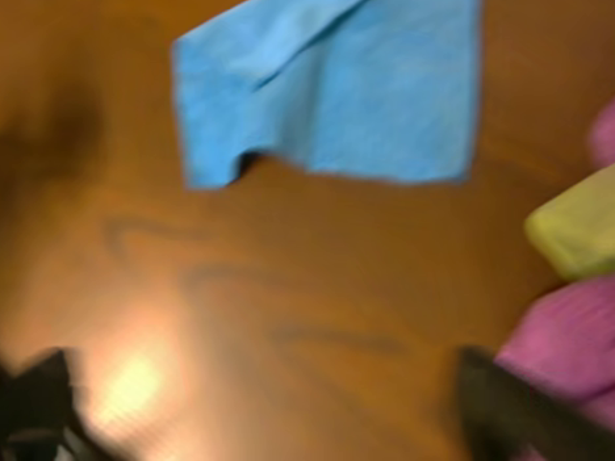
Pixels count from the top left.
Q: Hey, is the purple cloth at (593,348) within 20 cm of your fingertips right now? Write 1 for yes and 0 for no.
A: 0
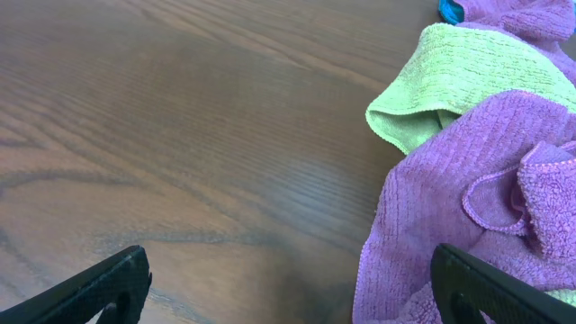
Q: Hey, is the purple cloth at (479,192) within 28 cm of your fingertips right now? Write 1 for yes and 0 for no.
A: 1
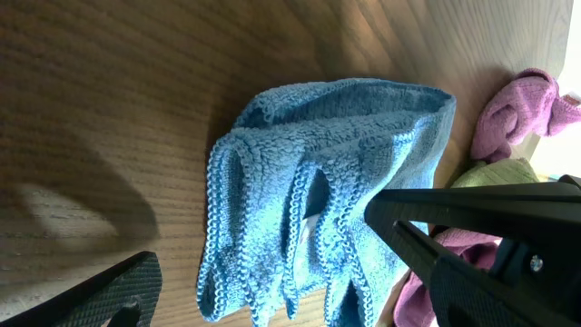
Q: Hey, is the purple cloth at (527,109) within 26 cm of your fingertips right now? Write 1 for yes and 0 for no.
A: 0
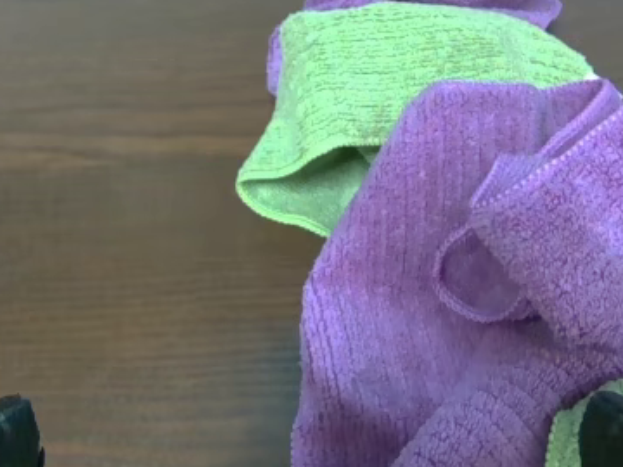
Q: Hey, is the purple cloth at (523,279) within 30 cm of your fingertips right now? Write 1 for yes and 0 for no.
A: 1
